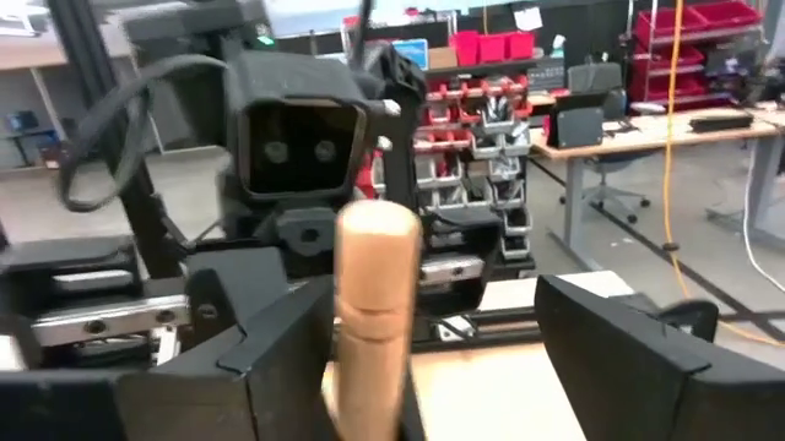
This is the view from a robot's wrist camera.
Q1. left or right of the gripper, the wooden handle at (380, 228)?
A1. My answer: left.

